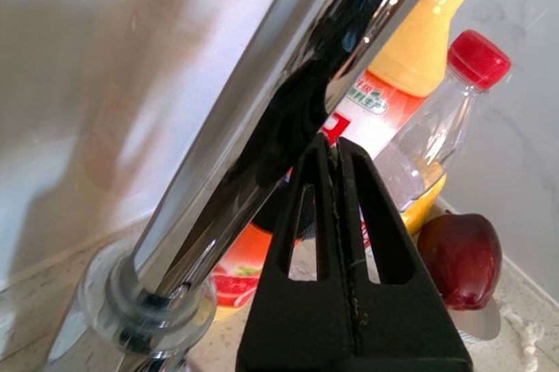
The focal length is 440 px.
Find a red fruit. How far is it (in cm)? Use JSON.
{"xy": [459, 240], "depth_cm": 37.5}
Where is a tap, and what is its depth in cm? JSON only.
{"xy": [130, 350], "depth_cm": 12.9}
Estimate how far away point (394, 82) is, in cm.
16.2
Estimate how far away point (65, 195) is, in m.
0.169
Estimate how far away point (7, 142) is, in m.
0.131
